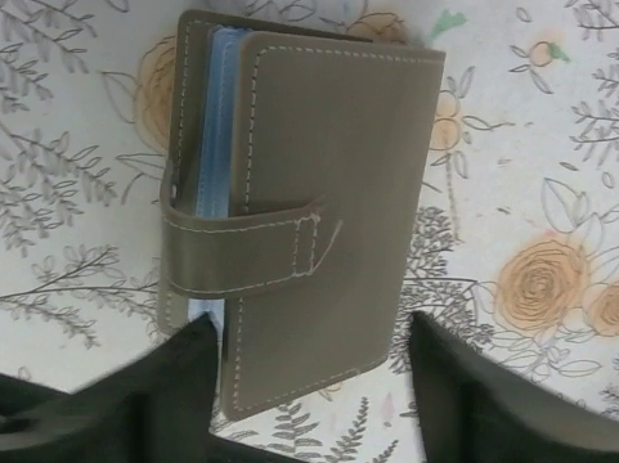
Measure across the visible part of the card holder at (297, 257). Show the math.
Physical span ≈ 10.7 cm
Edges: (246, 416), (313, 31)
Span in pixels = √((313 − 246)² + (416 − 31)²) = 391 px
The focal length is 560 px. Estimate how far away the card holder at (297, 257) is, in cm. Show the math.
Depth = focal length × physical span / span in pixels = 560 × 10.7 / 391 = 15.3 cm
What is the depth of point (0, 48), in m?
0.152
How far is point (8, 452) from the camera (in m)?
0.057
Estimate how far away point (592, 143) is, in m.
0.200
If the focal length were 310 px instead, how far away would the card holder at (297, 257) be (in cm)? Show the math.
Depth = focal length × physical span / span in pixels = 310 × 10.7 / 391 = 8.5 cm
